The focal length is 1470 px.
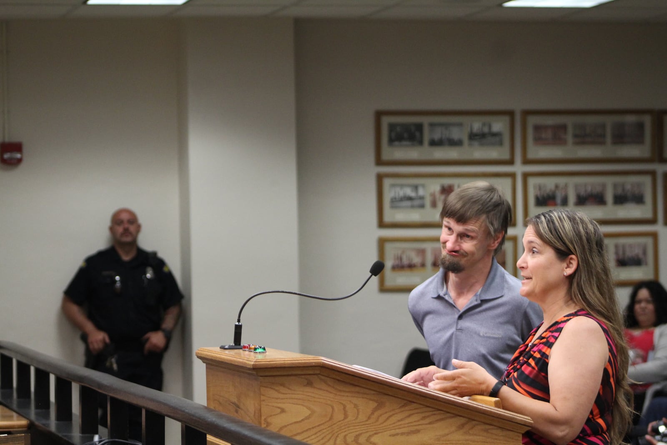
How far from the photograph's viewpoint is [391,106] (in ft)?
34.6

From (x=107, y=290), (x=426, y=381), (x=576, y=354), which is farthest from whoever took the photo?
(x=107, y=290)

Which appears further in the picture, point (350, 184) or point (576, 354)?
point (350, 184)

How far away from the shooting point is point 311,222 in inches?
410

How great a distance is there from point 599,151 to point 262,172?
271 cm

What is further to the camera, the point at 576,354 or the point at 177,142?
the point at 177,142

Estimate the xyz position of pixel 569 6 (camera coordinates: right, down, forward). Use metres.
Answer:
(1.54, -1.41, 9.54)

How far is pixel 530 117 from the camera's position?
10.8 metres

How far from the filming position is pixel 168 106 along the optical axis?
33.7 feet

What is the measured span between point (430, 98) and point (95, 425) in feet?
19.3

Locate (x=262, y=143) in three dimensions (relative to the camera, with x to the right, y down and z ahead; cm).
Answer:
(-47, -53, 978)

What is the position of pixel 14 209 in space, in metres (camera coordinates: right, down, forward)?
(-2.13, -0.09, 9.80)

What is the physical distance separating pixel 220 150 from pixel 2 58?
159 cm

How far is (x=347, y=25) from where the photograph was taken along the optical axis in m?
10.5

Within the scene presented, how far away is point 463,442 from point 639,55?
8.20 m

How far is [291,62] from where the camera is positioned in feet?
32.4

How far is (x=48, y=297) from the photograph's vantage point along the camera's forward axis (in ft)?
32.3

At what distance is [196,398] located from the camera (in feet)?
31.6

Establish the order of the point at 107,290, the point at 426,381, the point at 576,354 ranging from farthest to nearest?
the point at 107,290, the point at 426,381, the point at 576,354

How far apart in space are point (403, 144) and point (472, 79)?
73 centimetres

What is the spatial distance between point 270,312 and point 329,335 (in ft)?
2.74

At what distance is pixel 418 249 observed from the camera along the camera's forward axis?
1057cm

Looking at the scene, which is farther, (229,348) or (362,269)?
(362,269)
